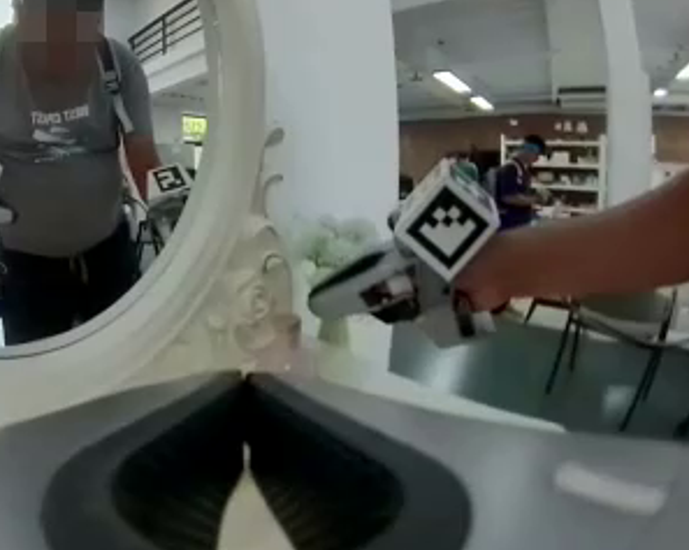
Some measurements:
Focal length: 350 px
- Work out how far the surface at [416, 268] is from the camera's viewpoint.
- 35.1cm
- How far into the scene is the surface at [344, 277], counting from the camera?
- 39.8cm
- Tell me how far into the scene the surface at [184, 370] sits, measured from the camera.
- 39.7cm
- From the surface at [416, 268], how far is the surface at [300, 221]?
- 24.4cm
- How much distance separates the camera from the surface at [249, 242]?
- 44.0cm
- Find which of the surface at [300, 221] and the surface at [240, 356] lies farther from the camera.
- the surface at [300, 221]
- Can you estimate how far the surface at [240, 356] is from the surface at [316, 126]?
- 38.8cm
